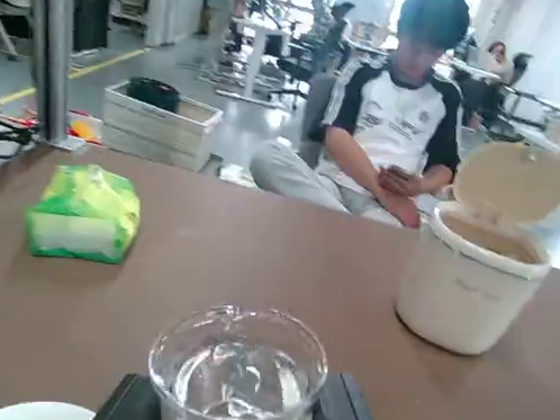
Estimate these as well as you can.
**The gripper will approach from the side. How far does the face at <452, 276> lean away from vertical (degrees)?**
approx. 3°

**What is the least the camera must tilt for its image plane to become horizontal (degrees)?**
approx. 64°

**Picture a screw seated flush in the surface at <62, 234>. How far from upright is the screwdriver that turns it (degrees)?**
approx. 88°

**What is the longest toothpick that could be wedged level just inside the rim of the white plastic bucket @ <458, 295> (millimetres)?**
approx. 119 mm

